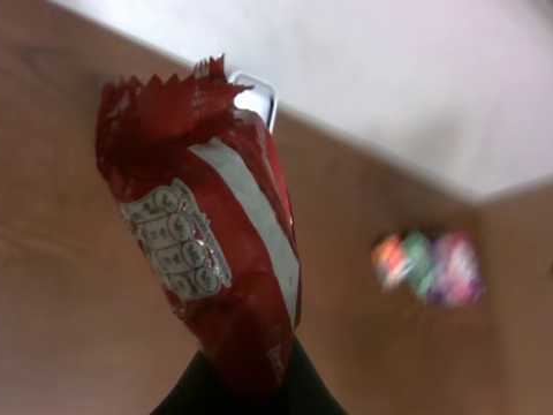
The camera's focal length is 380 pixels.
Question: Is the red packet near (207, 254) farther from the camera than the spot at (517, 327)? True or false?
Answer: False.

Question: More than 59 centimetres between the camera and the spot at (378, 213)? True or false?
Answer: True.

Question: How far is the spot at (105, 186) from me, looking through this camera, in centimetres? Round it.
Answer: The depth is 47 centimetres.

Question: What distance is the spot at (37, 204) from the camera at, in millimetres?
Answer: The depth is 417 millimetres.

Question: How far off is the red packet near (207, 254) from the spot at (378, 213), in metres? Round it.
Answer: It's about 0.76 metres.

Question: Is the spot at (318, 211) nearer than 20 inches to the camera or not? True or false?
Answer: False.

